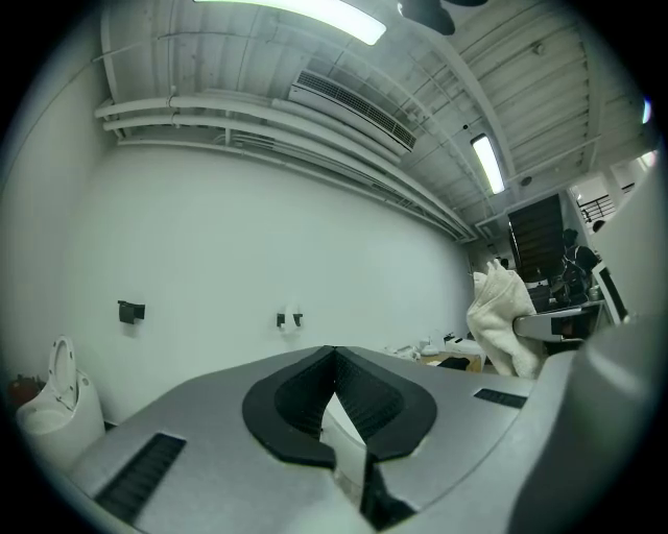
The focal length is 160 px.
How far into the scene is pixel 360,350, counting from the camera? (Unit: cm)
10 cm
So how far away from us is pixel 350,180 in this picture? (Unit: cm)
185 cm
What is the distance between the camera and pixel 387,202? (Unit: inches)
82 in
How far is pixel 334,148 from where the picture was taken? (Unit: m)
1.39 m
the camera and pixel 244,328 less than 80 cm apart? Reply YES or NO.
NO
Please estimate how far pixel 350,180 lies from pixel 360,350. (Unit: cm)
211 cm
